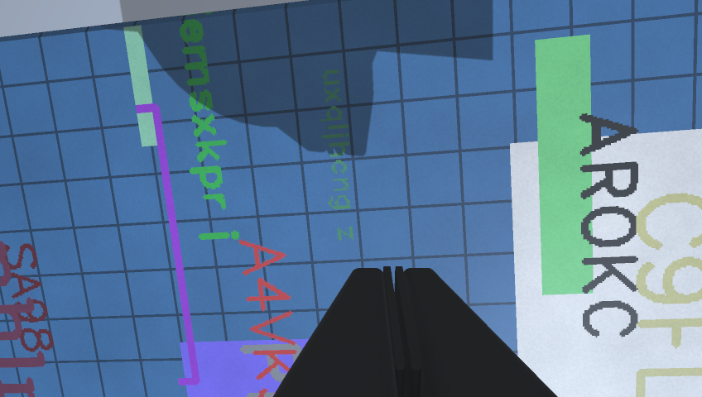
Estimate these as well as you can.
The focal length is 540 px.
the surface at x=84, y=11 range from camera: 1115 mm
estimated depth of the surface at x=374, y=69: 170 mm
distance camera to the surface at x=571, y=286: 174 mm
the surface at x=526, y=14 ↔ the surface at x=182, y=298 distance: 148 mm
